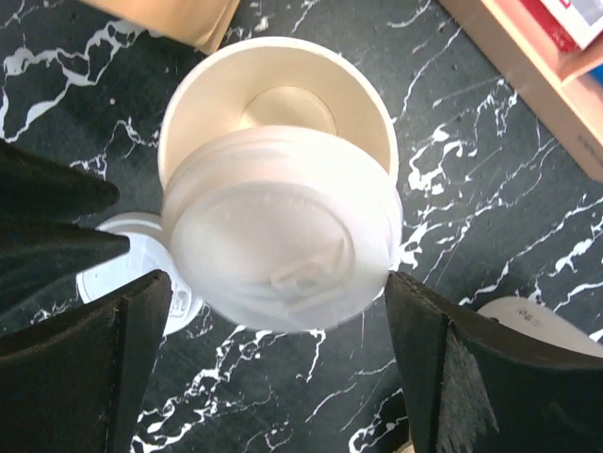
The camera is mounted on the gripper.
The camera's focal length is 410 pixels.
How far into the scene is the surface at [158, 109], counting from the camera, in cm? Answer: around 24.9 cm
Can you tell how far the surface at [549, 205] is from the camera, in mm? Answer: around 268 mm
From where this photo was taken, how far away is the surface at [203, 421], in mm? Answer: around 324 mm
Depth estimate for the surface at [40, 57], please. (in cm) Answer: around 23.9 cm
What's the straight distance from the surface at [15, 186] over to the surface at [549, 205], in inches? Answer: around 11.5 in
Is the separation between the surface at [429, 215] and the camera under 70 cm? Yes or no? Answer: yes
